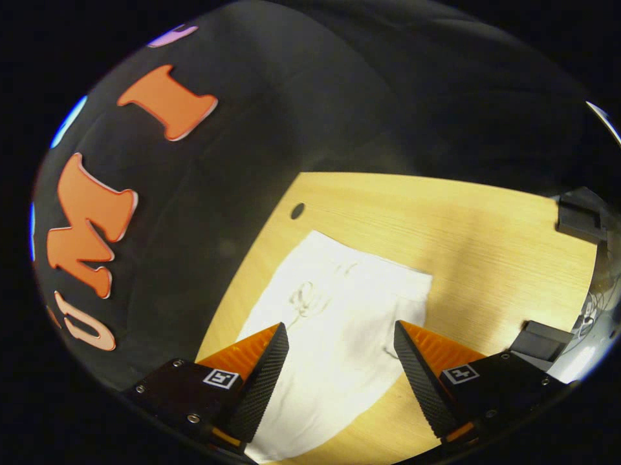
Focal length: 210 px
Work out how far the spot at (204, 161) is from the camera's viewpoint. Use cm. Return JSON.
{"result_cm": 51}
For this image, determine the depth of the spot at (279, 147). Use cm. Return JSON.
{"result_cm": 64}
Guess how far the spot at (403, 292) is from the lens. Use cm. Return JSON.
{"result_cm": 24}
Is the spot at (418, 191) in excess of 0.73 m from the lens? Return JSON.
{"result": false}
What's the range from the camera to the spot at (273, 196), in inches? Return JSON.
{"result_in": 27}
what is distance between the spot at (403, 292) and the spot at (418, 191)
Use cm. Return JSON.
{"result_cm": 21}
